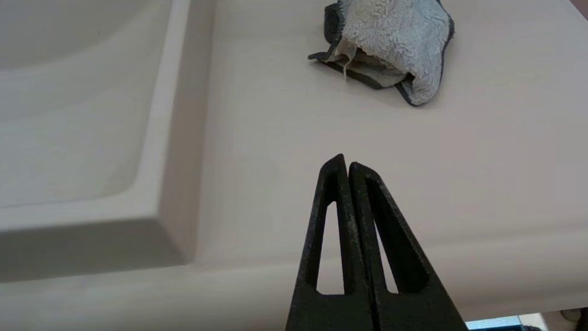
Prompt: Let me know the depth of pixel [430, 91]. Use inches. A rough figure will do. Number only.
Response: 12

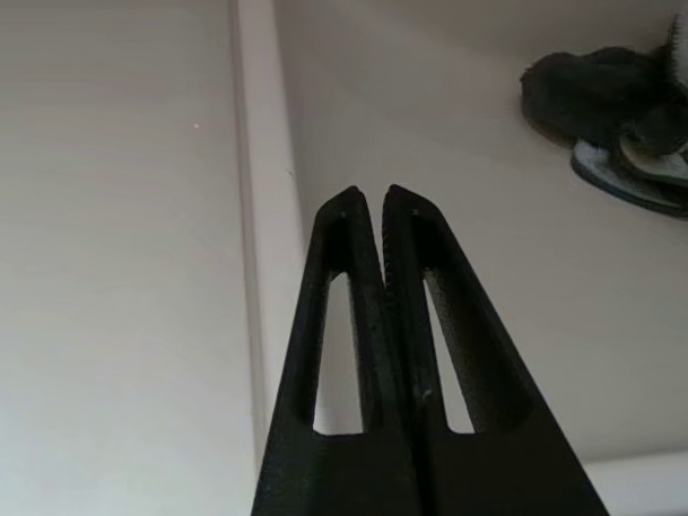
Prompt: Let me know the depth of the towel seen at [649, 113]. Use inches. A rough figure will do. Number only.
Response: 15

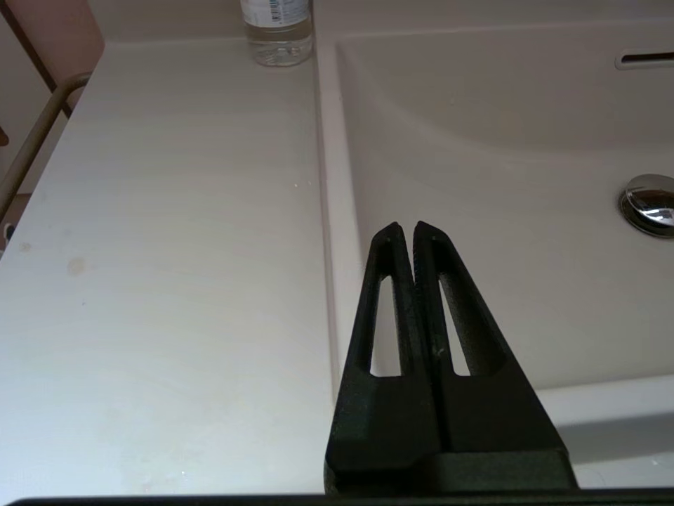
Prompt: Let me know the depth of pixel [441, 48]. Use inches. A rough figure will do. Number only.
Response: 15

